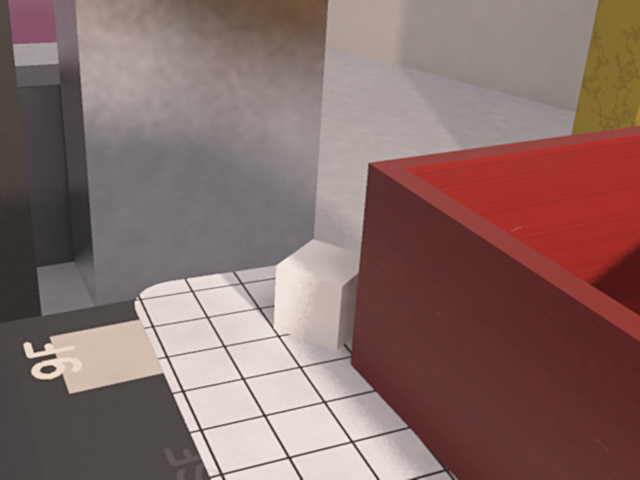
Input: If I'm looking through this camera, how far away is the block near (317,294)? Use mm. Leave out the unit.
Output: 286
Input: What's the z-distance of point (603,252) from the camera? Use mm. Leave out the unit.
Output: 312
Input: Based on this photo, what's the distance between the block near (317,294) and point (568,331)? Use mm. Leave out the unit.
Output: 116
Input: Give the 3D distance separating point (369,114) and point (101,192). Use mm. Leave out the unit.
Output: 1925
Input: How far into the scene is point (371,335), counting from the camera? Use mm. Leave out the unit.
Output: 267
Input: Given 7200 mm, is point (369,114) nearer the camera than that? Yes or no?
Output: Yes
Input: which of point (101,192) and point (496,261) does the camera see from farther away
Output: point (101,192)
